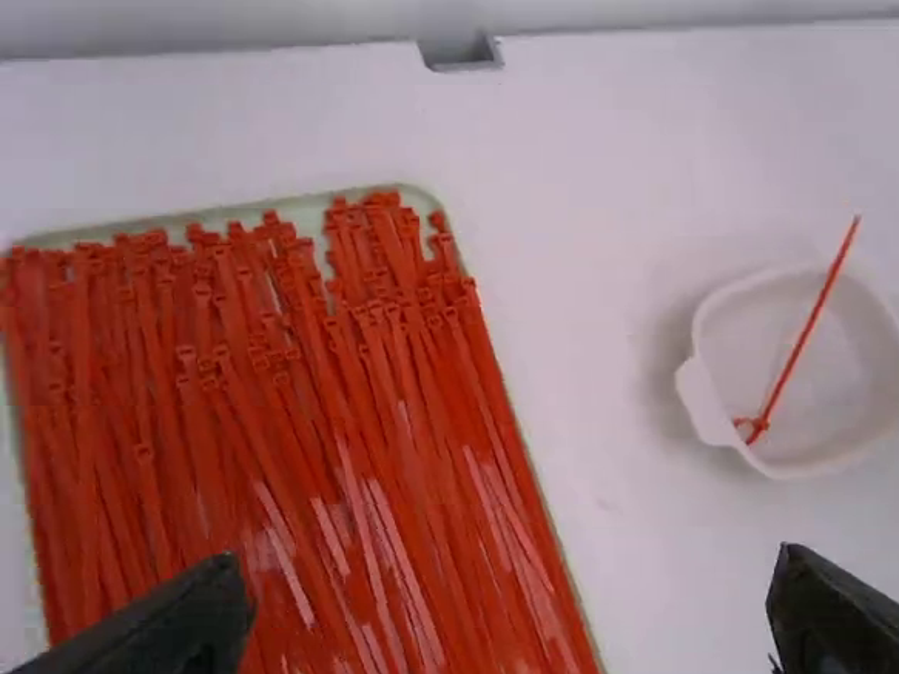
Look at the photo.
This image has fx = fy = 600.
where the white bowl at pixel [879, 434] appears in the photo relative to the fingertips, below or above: Above.
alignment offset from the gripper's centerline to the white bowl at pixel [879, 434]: 27 cm to the right; 17 cm down.
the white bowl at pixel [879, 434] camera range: 44 cm.
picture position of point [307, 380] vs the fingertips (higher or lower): Higher.
